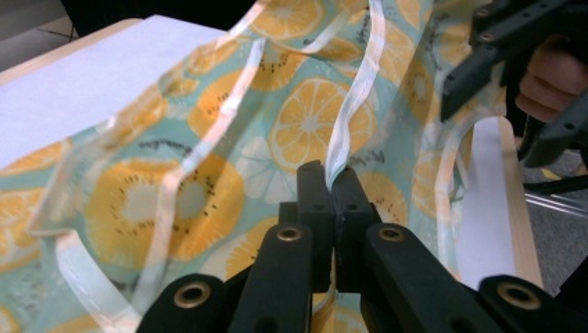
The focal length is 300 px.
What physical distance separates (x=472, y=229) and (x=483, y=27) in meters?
0.151

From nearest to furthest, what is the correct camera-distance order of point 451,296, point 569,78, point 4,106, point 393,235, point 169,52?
1. point 451,296
2. point 393,235
3. point 569,78
4. point 4,106
5. point 169,52

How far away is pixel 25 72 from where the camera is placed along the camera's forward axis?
13.24 inches

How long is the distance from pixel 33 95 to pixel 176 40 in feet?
0.591

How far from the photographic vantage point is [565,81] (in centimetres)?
17.3

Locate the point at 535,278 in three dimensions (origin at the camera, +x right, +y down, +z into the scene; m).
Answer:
(0.178, 0.082, 0.220)

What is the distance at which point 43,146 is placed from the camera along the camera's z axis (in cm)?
26.2

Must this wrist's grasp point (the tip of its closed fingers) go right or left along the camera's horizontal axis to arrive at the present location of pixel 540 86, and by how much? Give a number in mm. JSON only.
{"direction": "right", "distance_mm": 144}

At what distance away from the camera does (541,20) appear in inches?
6.54

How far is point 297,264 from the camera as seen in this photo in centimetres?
6.0

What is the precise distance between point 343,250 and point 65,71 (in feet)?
1.325

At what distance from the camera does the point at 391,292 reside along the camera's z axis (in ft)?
0.182

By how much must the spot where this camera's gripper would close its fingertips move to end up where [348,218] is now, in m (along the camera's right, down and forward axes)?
(0.004, 0.006, -0.037)

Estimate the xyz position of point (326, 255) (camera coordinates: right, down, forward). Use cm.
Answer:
(0.8, 2.3, 7.9)

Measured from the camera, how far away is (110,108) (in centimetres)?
30.5

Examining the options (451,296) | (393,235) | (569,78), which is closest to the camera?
(451,296)

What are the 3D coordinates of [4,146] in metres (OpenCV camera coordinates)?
(-0.250, -0.018, 0.258)

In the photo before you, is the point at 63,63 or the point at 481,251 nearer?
the point at 481,251

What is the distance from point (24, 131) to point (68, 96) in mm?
58

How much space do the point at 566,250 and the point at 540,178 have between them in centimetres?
32.2

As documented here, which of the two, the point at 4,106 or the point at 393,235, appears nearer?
the point at 393,235

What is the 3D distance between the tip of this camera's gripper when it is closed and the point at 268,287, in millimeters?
63

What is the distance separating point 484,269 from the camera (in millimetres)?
219

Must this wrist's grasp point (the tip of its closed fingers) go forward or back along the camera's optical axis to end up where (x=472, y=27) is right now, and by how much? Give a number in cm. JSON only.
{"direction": "forward", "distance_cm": 6.8}

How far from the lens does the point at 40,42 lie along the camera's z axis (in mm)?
1455

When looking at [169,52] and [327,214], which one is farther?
[169,52]
